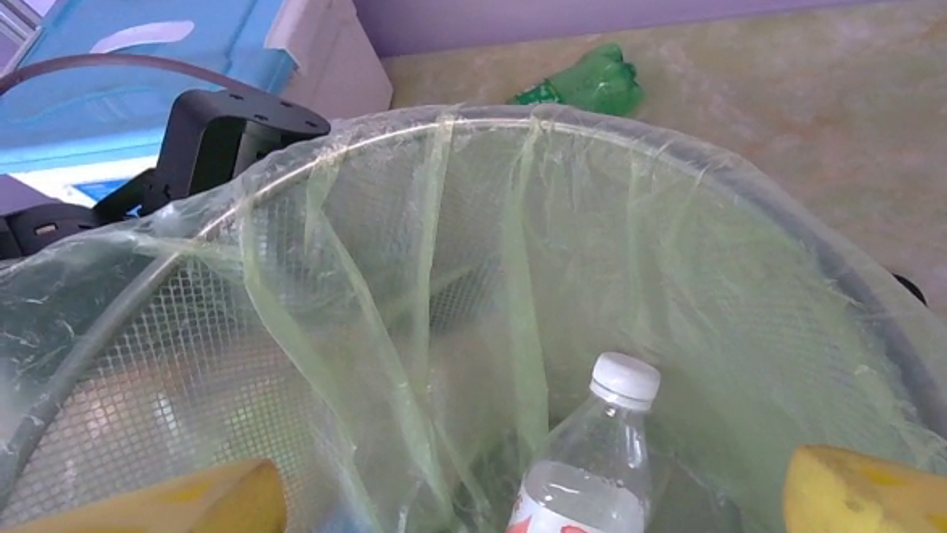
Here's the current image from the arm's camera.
1. to reach the white bottle do the jaws go right?
Yes.
2. How much more forward travel do the fingers need to be level with the white bottle? In mm, please. Tell me briefly.
About 137 millimetres along the axis.
3. vertical gripper-frame offset to the white bottle? In mm, please. Tell me briefly.
I'd say 157 millimetres down.
